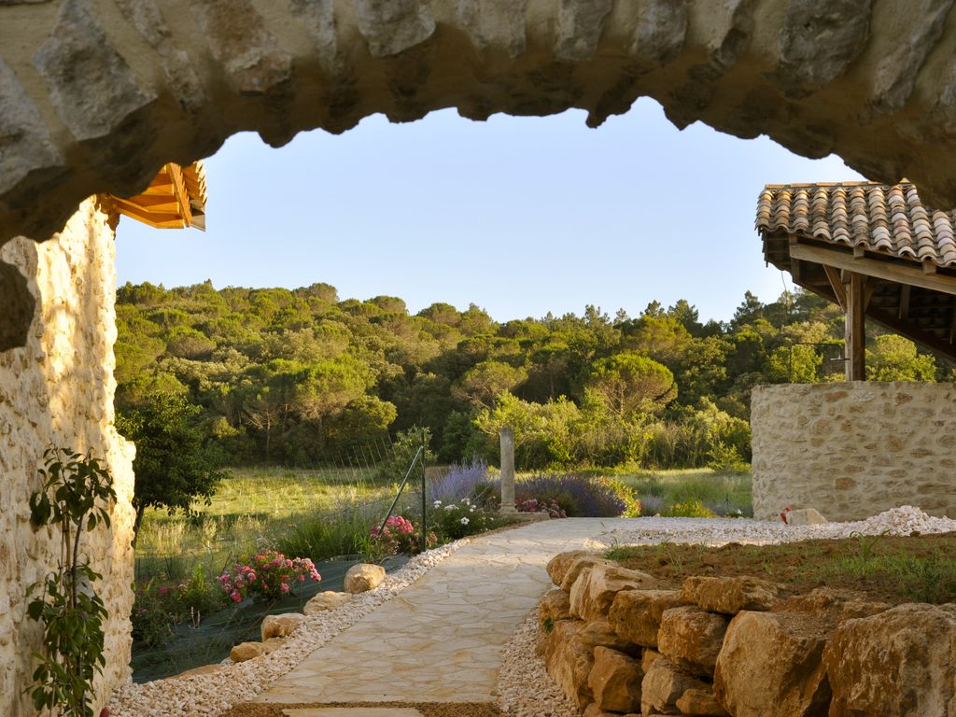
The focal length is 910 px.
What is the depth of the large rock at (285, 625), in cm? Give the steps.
Edges: (260, 629), (303, 621)
Physical size ≈ 31.1 cm
Size in the image = √((303 - 260)² + (629 - 621)²) = 44 px
Depth = focal length · physical size / size in the image = 910 · 31.1 / 44 = 643.2 cm
